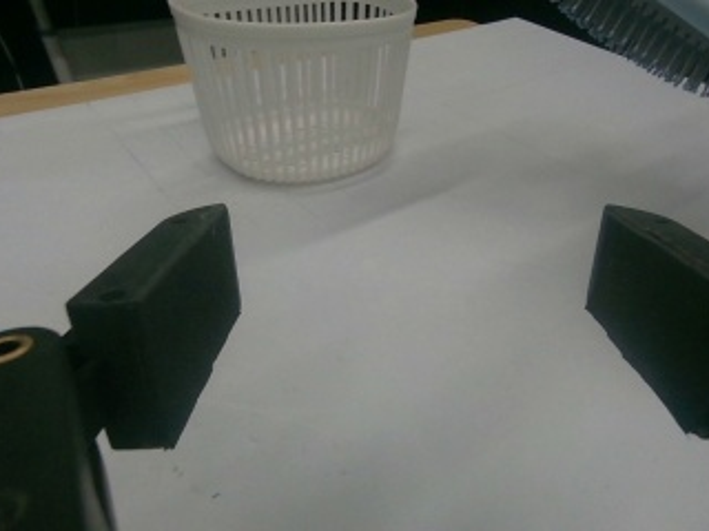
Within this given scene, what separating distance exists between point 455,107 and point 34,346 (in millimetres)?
391

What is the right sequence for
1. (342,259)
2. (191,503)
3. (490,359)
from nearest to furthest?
(191,503), (490,359), (342,259)

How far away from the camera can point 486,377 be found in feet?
0.643

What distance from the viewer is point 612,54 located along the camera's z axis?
538 mm

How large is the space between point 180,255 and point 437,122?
0.334m

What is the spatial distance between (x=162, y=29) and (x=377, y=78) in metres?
1.488

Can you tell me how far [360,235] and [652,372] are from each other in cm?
19.3

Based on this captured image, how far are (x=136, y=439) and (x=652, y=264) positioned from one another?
0.091 meters

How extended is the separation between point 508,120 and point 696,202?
15.4cm

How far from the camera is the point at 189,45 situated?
0.855ft

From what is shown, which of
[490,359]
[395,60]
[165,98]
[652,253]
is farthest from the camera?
[165,98]

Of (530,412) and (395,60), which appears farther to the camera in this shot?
(395,60)

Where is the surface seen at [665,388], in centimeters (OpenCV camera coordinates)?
(5.4, 2.1, 7.9)

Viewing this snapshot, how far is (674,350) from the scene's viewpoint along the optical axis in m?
0.077

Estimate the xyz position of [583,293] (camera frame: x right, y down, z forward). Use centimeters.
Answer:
(11.7, 1.4, 23.7)

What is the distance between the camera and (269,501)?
157 millimetres

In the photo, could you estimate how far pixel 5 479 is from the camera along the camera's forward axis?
0.050m

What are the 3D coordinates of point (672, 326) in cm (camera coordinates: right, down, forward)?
(5.4, 1.0, 7.7)

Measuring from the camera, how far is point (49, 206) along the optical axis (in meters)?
0.276

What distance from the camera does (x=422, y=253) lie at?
256mm

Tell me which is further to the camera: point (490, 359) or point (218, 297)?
point (490, 359)

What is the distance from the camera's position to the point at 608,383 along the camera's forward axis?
7.68 inches

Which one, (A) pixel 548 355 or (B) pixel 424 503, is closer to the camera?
(B) pixel 424 503
